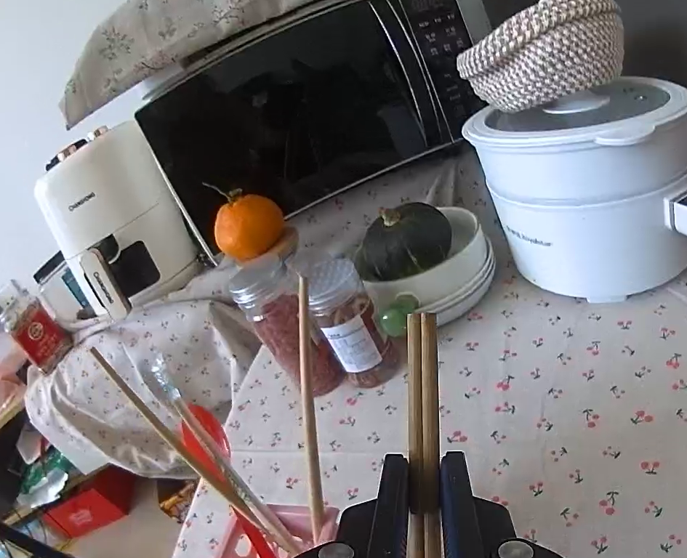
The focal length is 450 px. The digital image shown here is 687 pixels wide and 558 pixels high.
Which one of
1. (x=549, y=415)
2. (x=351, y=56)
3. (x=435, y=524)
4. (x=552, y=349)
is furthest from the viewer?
(x=351, y=56)

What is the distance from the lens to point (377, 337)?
1.372 ft

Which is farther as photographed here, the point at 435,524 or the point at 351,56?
the point at 351,56

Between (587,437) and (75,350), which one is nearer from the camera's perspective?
(587,437)

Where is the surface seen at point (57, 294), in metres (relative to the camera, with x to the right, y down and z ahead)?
(-0.561, 0.004, 0.743)

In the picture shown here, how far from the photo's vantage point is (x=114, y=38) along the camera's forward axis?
452 millimetres

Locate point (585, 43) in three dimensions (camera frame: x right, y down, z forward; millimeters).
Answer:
(189, -211, 303)

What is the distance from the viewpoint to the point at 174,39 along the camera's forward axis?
46.7 centimetres

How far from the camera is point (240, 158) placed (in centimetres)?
57.3

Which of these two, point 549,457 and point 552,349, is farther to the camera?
point 552,349

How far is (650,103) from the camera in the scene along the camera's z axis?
31.1cm

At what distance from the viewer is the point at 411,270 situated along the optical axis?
0.452 m

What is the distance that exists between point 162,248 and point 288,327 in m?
0.359

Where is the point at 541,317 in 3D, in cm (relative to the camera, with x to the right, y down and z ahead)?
(19.3, 3.5, 40.8)

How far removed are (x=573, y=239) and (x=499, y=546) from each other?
1.123ft

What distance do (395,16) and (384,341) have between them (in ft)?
1.331

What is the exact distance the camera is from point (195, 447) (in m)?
0.242

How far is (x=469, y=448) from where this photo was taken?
0.323m

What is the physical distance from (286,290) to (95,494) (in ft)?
2.862

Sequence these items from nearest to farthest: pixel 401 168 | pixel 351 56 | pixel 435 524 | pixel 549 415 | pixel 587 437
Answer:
1. pixel 435 524
2. pixel 587 437
3. pixel 549 415
4. pixel 351 56
5. pixel 401 168

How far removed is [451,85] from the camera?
1.831 feet

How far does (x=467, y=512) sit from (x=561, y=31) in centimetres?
37.3

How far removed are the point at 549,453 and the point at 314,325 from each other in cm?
23.9
